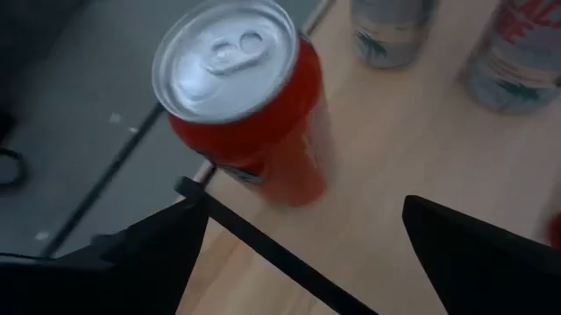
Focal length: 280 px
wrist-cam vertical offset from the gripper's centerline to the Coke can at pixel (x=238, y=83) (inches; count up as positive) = 2
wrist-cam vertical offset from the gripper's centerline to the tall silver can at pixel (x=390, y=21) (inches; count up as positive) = 3
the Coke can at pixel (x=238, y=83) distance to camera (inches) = 4
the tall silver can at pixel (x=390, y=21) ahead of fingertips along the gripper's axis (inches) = 4
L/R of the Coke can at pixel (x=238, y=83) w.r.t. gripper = left
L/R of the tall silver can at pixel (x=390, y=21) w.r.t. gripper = right
